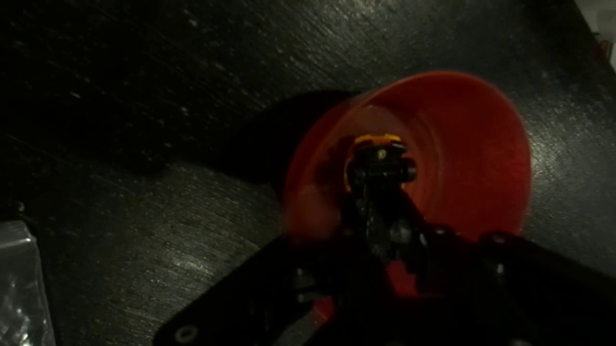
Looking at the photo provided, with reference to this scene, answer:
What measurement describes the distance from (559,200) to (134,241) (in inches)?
10.68

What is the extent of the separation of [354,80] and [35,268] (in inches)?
6.40

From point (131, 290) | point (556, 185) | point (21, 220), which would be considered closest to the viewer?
point (21, 220)

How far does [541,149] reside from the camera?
229 mm

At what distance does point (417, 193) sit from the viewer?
0.201 metres

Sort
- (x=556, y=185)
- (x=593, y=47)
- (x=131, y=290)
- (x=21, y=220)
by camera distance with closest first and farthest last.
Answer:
(x=21, y=220), (x=131, y=290), (x=593, y=47), (x=556, y=185)

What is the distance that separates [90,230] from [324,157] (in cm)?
10.9

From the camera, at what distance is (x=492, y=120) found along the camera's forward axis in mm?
172

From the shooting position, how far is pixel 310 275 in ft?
0.390

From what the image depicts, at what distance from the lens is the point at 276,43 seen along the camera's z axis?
0.154 meters

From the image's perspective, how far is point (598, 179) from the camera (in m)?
0.258

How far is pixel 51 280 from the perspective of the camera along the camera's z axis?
153 mm

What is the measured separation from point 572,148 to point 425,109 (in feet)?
0.443

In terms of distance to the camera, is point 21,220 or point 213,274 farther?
point 213,274

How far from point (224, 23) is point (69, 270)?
0.126 meters

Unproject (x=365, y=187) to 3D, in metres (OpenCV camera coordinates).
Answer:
(0.025, 0.006, 0.156)

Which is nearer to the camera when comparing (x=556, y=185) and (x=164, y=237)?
(x=164, y=237)

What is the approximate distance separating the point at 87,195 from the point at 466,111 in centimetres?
17.5

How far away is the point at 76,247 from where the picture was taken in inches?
6.00

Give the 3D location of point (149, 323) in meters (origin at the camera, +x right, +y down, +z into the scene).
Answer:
(-0.079, 0.073, 0.174)

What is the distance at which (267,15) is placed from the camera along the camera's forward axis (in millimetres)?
149

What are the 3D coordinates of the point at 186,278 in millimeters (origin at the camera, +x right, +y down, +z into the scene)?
(-61, 51, 174)

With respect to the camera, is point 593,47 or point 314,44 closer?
point 314,44
